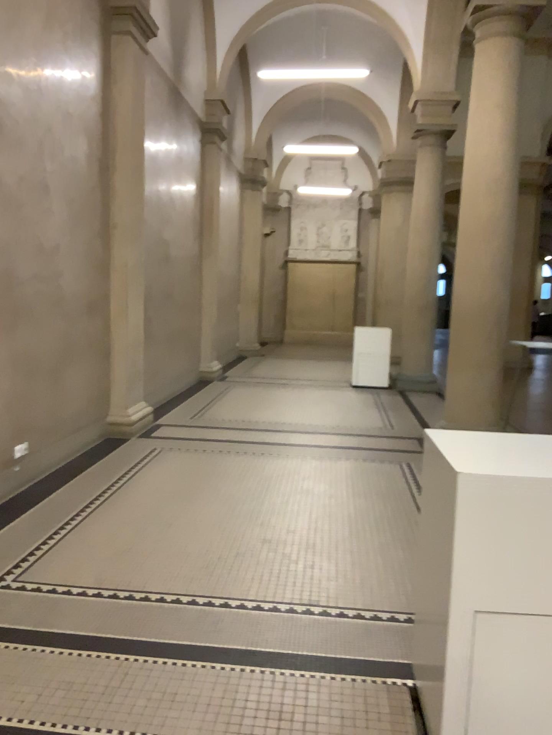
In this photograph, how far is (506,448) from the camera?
6.74 ft

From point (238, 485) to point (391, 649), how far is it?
7.61 feet

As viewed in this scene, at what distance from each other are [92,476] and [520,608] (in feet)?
12.0

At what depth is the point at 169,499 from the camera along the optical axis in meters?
4.37

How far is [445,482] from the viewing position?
194 cm

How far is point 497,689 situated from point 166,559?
6.55ft

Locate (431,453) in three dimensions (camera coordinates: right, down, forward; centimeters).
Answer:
(53, 31, 213)

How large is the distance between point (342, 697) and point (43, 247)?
3.76 metres

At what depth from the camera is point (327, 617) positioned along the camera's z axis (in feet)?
9.34

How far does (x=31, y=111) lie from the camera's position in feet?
14.4

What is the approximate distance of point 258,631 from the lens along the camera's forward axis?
106 inches

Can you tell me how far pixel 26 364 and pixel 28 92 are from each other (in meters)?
1.95

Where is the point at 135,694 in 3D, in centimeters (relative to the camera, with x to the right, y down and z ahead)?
(-52, 121, 226)

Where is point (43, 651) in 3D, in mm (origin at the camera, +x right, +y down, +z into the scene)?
(-956, 1172, 2512)

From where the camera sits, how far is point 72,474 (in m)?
4.83

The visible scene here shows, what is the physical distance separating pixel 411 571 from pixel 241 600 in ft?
2.79

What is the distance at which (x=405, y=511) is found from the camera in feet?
14.0

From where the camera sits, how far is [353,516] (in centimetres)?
415
